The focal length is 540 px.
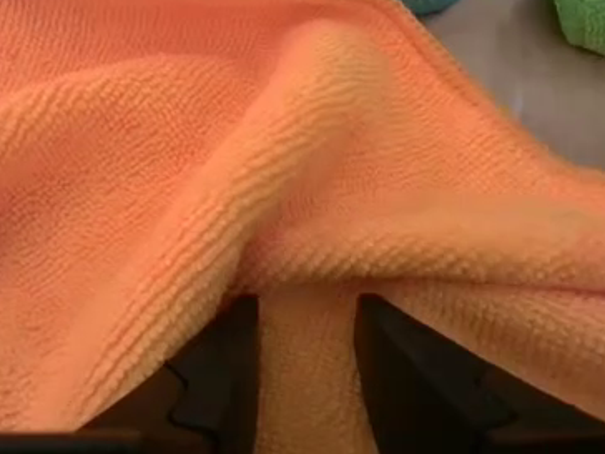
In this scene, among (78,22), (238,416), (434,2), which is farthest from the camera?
(434,2)

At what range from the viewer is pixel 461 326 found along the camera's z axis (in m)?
0.104

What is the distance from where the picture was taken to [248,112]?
4.63 inches

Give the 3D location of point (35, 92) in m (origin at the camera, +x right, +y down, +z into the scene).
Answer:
(-0.059, -0.030, 0.114)

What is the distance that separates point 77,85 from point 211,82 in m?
0.030

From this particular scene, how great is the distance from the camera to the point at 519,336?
102 mm

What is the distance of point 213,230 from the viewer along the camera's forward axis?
0.097 meters

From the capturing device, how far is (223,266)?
3.81 inches

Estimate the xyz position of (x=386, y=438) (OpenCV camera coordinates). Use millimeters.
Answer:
(13, 34, 89)

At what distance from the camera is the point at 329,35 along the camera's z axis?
12.4cm

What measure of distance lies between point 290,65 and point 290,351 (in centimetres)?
6.3

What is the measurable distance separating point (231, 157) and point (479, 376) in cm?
6.1

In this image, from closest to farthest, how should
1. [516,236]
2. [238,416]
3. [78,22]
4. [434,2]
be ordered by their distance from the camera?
[238,416] → [516,236] → [78,22] → [434,2]

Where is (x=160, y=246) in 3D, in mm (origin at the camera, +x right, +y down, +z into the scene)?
(-26, 4, 96)

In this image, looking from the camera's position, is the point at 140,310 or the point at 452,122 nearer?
the point at 140,310

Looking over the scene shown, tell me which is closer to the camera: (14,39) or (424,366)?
(424,366)

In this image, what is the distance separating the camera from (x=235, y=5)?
5.09 inches

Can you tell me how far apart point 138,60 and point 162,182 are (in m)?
0.033

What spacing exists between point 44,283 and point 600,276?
10.8 centimetres

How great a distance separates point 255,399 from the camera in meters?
0.091

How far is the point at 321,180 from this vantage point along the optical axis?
11.4 centimetres

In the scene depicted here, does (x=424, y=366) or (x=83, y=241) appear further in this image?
(x=83, y=241)

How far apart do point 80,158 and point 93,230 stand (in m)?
0.017
